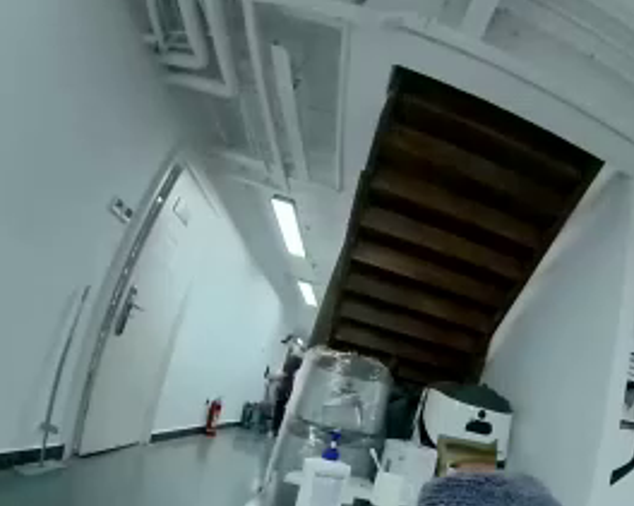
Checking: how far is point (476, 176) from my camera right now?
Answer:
roughly 205.9 centimetres
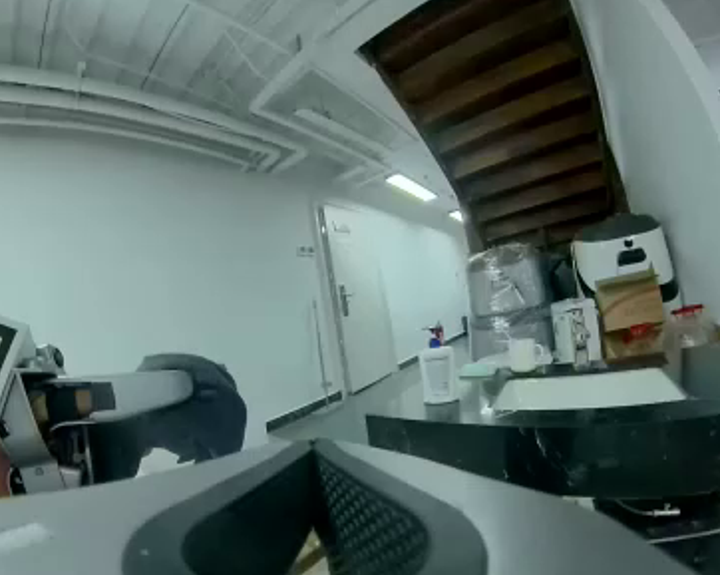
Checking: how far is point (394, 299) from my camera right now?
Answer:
roughly 398.8 centimetres
